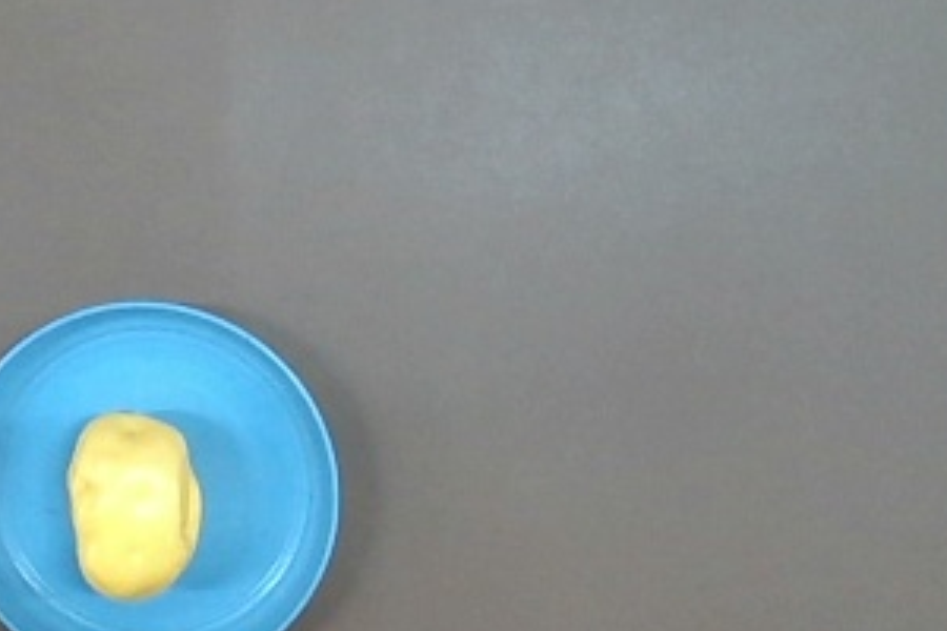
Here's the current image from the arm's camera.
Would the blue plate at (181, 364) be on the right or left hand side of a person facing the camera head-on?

right

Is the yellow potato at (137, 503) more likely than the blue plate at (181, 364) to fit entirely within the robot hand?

yes

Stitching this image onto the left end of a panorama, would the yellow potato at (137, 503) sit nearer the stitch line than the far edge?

no

